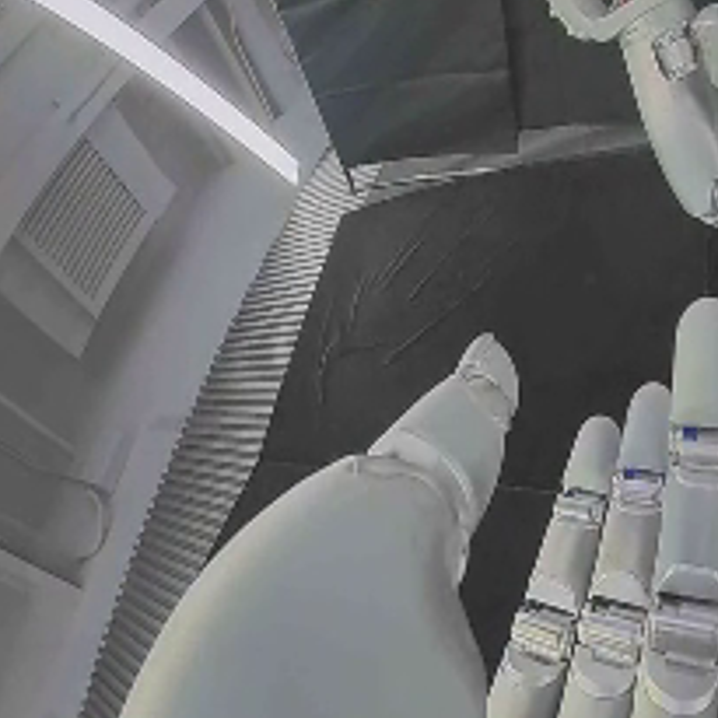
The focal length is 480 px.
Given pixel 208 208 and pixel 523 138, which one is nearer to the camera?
pixel 523 138

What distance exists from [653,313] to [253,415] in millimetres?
1055

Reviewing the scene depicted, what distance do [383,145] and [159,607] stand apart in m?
1.228

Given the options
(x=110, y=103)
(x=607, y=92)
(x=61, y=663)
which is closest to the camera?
(x=607, y=92)

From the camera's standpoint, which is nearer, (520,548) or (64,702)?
(520,548)

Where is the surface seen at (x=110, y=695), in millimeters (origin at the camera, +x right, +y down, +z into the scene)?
(-789, 743, 1196)

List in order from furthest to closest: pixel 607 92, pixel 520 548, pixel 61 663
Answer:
pixel 61 663 → pixel 607 92 → pixel 520 548

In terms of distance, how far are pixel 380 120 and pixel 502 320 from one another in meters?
0.641

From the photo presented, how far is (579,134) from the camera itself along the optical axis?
112.9 cm

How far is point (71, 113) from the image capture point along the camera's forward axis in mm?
1585

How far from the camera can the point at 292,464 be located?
1.170 metres

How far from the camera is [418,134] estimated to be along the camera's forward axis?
4.278 ft

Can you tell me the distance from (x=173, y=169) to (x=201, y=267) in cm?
40.7

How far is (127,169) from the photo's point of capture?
1912 millimetres

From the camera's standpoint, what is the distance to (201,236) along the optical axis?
6.763 ft

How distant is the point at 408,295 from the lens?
3.920 feet

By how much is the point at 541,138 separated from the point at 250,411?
1.010 m

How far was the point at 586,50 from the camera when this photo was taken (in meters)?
1.009

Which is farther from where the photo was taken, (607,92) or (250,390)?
(250,390)

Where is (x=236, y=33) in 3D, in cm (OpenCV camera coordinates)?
(-63.7, -132.5, 229.8)

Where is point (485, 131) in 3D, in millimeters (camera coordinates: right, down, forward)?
(308, -489, 1209)

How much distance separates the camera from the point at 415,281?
120.6 cm

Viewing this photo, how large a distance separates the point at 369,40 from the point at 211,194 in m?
1.165
